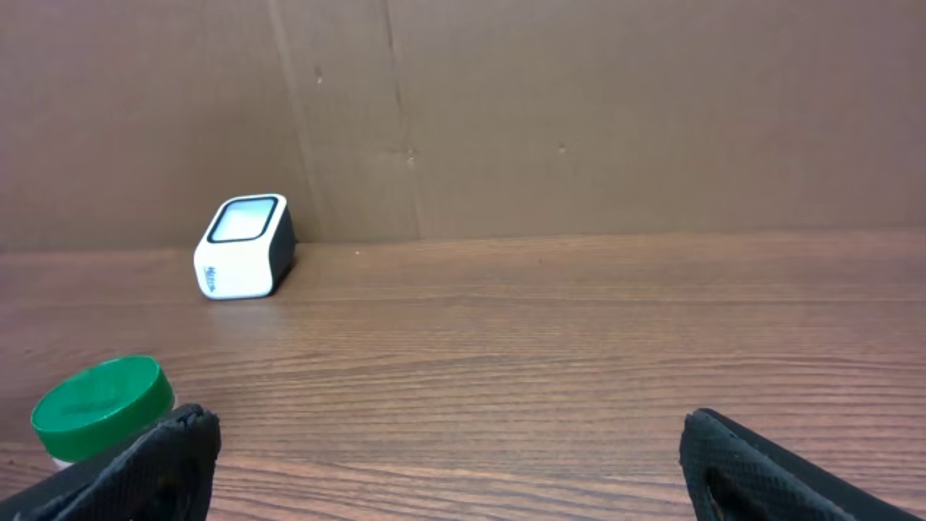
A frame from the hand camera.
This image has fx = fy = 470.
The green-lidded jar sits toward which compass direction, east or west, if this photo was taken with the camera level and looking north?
west
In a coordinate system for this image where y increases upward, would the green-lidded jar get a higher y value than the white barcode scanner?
no
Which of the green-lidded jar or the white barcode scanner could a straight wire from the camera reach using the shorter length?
the green-lidded jar
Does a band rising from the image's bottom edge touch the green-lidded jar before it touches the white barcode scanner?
yes
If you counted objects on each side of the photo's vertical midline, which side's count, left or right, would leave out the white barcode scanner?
right
